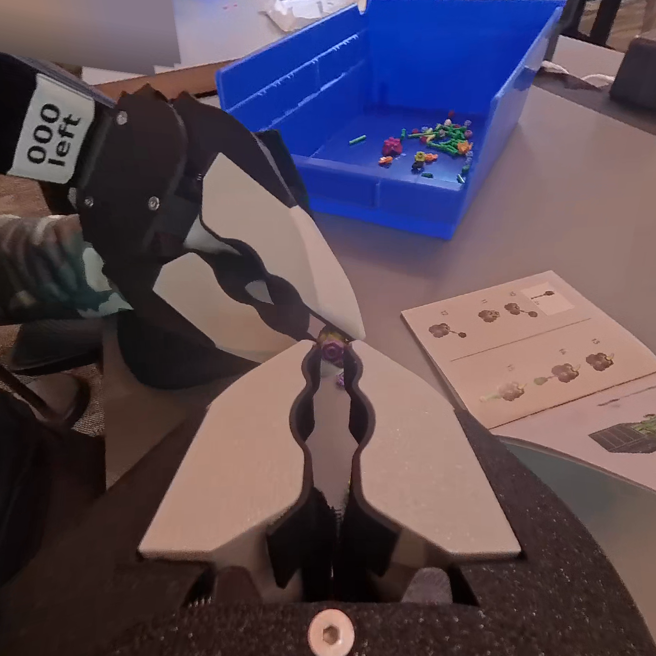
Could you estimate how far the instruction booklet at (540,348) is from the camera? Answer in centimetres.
23 cm
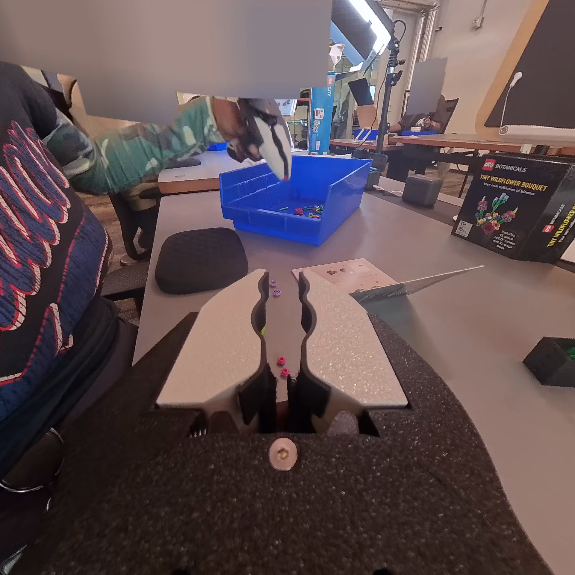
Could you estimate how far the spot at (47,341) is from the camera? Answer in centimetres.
18 cm
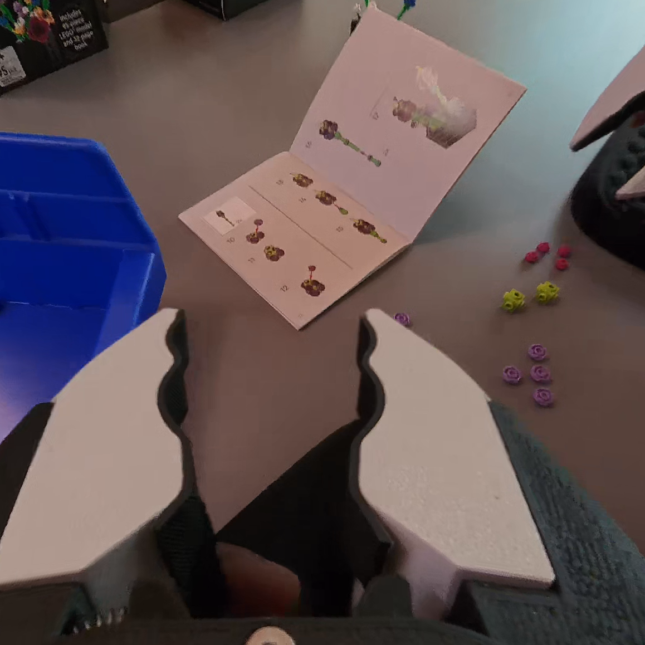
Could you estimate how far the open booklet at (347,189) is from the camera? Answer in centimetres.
32 cm
